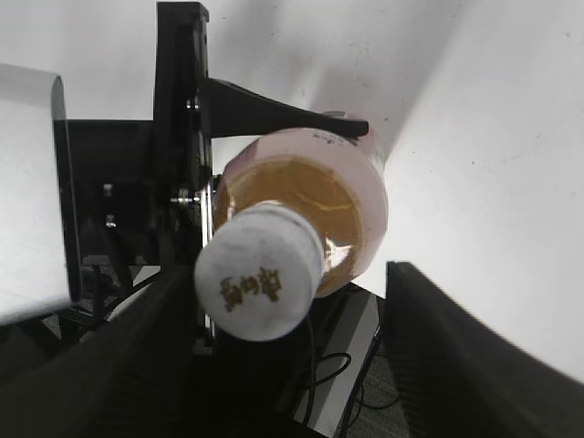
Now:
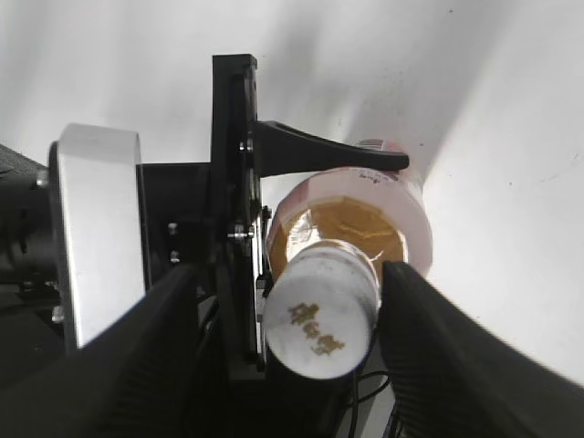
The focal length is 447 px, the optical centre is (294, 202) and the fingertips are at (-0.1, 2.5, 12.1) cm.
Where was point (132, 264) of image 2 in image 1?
[49, 221]
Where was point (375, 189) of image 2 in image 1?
[328, 149]
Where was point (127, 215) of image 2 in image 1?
[42, 166]
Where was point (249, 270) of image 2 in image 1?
[198, 241]
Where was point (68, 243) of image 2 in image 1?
out of view
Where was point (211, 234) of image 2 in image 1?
[150, 197]
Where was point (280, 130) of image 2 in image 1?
[230, 88]
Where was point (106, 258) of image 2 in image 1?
[17, 214]
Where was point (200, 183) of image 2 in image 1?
[140, 143]
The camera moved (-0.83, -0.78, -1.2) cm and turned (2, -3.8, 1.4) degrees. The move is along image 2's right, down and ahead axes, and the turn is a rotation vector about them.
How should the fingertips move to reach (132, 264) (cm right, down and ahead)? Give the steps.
Same point in image 1: (49, 221)
Lens distortion: small
Corrected for the turn = (49, 221) rotated by (-2, 3.8, -1.4) degrees = (86, 241)
Disparity in x = 86 − 132 = -46 px
Pixels from centre = 86 − 294 = -208 px
Depth = (focal length × move right − pixels from centre × move ahead) ÷ disparity = (447 × (-0.83) − (-208) × (-1.2)) ÷ (-46) = (-371.01 − 249.6) ÷ (-46) = -620.61 ÷ (-46) = 13.5 cm
Right of the camera = (x − centre x) × depth ÷ focal length = (132 − 294) × 13.5 ÷ 447 = -4.9 cm
Down from the camera = (y − centre y) × depth ÷ focal length = (264 − 202) × 13.5 ÷ 447 = 1.9 cm
From the fingertips = (right, down, depth) − fingertips = (-4.9, 1.9, 13.5) − (-0.1, 2.5, 12.1) = (-4.8, -0.6, 1.4) cm
Between the fingers? no
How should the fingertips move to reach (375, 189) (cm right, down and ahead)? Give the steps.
Same point in image 1: (328, 149)
Lens distortion: small
Corrected for the turn = (328, 149) rotated by (-2, 3.8, -1.4) degrees = (357, 163)
Disparity in y = 163 − 189 = -26 px
Pixels from centre = 163 − 202 = -39 px
Depth = (focal length × move down − pixels from centre × move ahead) ÷ disparity = (447 × (-0.78) − (-39) × (-1.2)) ÷ (-26) = (-348.66 − 46.8) ÷ (-26) = -395.46 ÷ (-26) = 15.2 cm
Right of the camera = (x − centre x) × depth ÷ focal length = (375 − 294) × 15.2 ÷ 447 = 2.8 cm
Down from the camera = (y − centre y) × depth ÷ focal length = (189 − 202) × 15.2 ÷ 447 = -0.4 cm
From the fingertips = (right, down, depth) − fingertips = (2.8, -0.4, 15.2) − (-0.1, 2.5, 12.1) = (2.9, -2.9, 3.1) cm
Between the fingers? no
